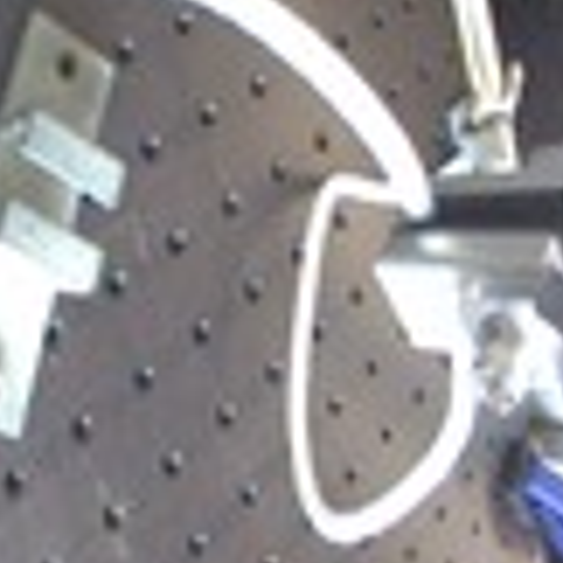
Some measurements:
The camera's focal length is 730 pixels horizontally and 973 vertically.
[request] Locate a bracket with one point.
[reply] x=24, y=211
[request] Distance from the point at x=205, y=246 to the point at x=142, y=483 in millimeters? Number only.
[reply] 63
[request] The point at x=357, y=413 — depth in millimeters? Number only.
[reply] 300
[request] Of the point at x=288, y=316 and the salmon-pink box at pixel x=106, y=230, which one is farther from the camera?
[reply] No salmon-pink box visible
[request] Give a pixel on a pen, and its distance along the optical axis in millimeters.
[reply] Not found
